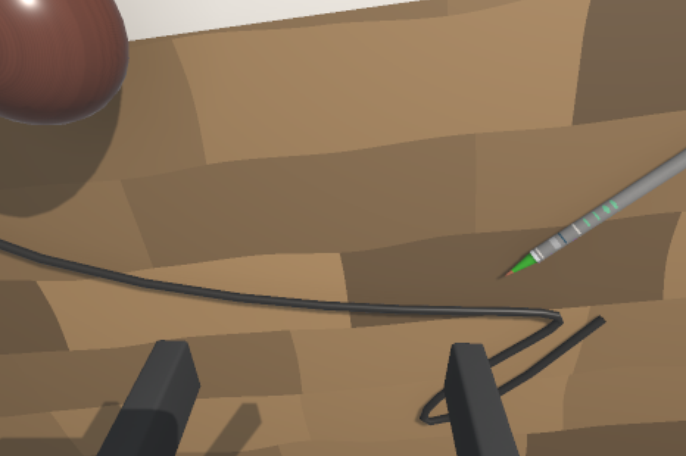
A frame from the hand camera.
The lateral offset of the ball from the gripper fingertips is 97 millimetres left.
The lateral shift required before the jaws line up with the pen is 149 millimetres right.
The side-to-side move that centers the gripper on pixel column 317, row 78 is 8 millimetres left.
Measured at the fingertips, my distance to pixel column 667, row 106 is 201 millimetres.
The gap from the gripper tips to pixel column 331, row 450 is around 233 millimetres.
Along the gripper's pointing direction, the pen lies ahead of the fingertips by 109 millimetres.
